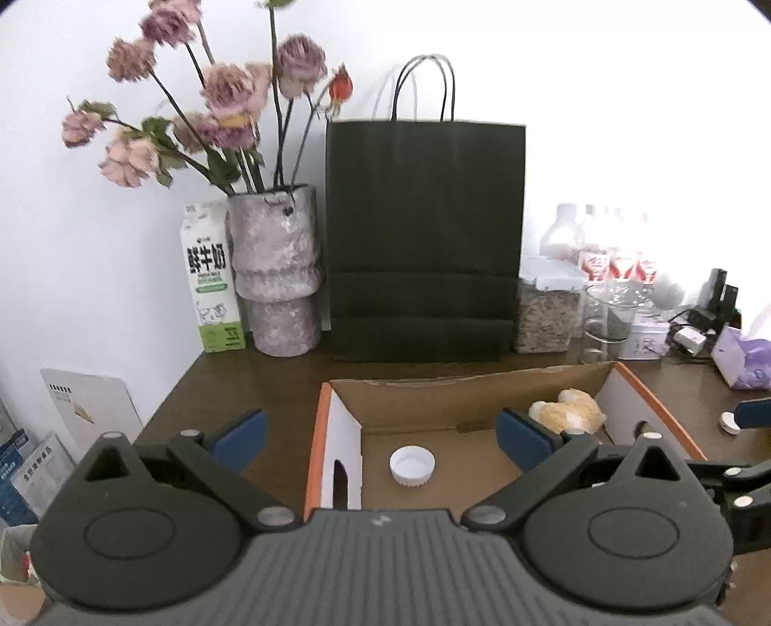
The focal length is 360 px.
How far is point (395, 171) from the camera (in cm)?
41.8
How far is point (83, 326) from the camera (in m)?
0.657
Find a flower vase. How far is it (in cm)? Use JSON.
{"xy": [277, 264], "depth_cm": 45.2}
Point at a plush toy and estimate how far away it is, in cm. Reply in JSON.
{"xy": [577, 409], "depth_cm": 31.0}
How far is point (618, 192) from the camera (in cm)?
49.9
